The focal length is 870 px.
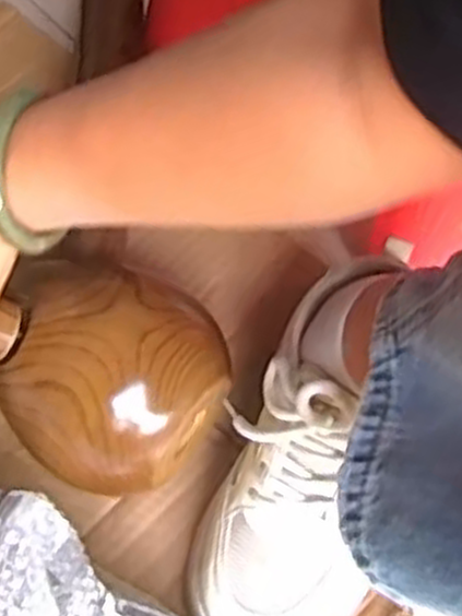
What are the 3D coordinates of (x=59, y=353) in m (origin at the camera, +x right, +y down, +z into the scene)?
(-0.088, 0.023, 0.439)

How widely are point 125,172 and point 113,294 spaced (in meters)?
0.148

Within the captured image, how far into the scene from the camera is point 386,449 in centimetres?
37.4

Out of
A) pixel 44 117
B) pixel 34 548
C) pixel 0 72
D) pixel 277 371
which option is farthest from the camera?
pixel 0 72

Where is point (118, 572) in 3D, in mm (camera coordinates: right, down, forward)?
(-68, 160, 519)

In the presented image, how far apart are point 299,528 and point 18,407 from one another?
0.166m

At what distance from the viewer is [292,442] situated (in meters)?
0.463

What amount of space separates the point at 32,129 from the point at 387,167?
15.9cm

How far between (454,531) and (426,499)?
0.070 ft

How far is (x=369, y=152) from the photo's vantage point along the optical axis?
24.5 cm

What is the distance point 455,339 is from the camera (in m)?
0.332

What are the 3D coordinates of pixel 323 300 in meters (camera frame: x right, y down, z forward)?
(0.053, -0.004, 0.508)

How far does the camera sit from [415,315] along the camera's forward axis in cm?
38.2

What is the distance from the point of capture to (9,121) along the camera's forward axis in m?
0.356

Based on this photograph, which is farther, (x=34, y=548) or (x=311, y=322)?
(x=311, y=322)

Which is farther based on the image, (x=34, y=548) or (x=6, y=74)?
(x=6, y=74)

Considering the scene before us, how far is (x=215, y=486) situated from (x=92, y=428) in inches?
5.19

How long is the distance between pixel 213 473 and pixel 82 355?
14.8 cm

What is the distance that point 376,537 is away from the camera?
0.348m

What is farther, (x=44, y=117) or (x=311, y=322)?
(x=311, y=322)

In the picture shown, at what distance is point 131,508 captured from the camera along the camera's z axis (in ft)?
1.746

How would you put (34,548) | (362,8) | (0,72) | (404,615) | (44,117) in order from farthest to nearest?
(0,72), (404,615), (34,548), (44,117), (362,8)

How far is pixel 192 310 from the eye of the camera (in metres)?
0.483
